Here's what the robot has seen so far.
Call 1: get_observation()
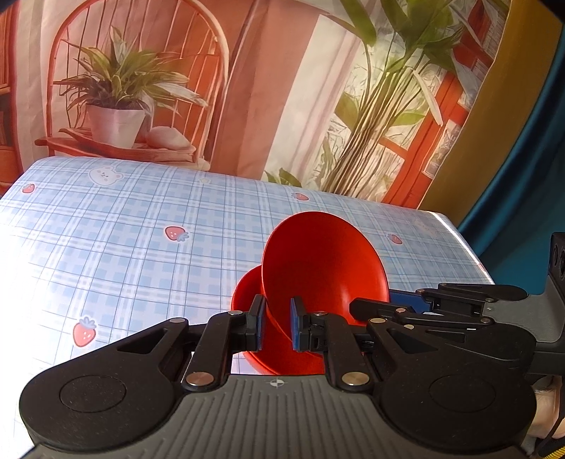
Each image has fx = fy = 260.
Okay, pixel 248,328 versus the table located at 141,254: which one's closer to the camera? pixel 248,328
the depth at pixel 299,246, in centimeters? 20.5
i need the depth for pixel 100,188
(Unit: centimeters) 30.1
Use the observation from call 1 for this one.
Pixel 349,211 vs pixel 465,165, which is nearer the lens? pixel 349,211
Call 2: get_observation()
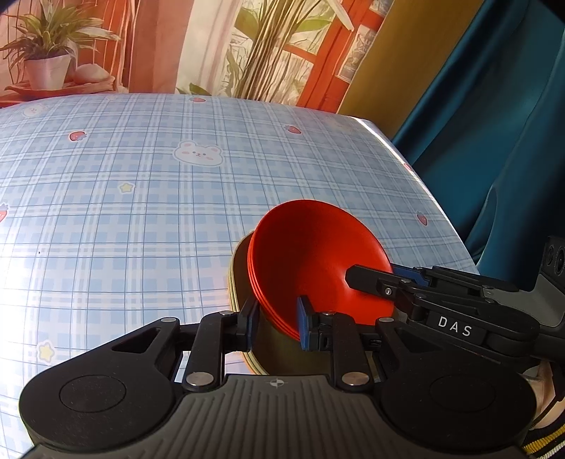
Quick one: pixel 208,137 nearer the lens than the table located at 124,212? No.
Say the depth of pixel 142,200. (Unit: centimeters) 23.4
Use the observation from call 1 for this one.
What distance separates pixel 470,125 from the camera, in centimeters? 43.4
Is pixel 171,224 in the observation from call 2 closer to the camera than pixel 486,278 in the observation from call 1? Yes.
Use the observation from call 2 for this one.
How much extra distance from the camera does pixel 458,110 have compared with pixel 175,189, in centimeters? 18.9
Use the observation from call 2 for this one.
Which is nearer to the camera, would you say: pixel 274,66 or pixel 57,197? pixel 57,197
